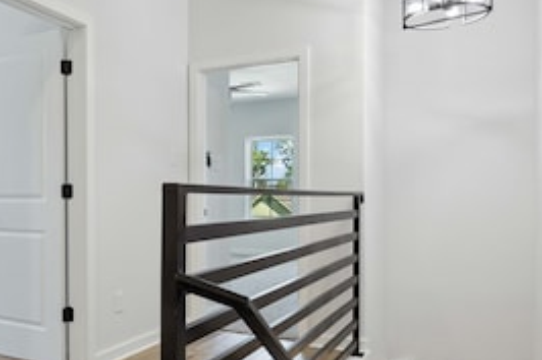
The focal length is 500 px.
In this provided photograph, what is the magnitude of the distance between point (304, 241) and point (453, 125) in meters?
1.47

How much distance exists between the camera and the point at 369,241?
3.75 m

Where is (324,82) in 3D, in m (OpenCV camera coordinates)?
(0.34, -0.66, 3.60)

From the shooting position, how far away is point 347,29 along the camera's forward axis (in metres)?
3.57

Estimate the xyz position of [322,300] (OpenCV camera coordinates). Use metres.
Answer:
(0.26, 0.67, 2.78)

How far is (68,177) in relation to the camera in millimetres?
2831

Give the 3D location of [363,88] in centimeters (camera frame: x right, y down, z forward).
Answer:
(58, -60, 353)

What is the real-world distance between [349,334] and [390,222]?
1.22 m

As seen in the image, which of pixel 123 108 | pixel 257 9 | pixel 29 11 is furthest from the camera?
pixel 257 9

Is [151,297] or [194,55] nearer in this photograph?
[151,297]

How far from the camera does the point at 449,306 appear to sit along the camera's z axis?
4093 mm

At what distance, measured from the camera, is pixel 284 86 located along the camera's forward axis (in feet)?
22.6

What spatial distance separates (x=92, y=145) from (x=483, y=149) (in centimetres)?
289

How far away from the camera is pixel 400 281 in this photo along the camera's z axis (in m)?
4.22

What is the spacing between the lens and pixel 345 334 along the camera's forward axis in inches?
127

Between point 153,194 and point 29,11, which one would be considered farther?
point 153,194

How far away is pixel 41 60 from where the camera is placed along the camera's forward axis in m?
2.90

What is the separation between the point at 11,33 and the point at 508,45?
3.51m

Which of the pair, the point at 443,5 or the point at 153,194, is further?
the point at 153,194

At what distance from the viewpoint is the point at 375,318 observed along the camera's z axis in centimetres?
386

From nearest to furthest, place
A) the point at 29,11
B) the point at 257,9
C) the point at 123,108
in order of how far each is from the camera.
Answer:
the point at 29,11 < the point at 123,108 < the point at 257,9

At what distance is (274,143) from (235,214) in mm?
1803

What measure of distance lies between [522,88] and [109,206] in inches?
121
